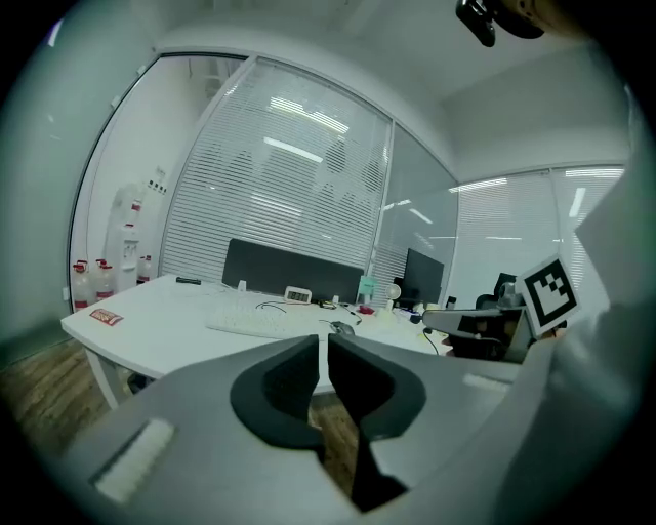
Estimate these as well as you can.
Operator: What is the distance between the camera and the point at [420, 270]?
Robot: ~108.7cm
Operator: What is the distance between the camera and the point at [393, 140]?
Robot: ~107.3cm
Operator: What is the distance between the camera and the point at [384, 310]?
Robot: ~84.9cm
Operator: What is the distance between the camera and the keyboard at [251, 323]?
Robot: ~43.2cm
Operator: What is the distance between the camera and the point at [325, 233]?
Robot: ~93.1cm
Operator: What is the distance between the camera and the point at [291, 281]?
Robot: ~81.4cm
